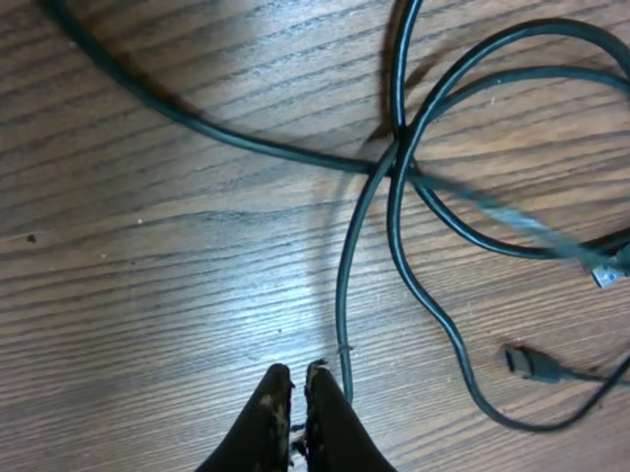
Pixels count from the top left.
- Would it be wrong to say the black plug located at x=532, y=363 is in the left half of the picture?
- Yes.
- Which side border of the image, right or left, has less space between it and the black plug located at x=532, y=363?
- Right.
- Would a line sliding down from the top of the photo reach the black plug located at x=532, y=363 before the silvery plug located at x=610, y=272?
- No.
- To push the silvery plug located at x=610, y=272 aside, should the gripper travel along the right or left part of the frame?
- Right.
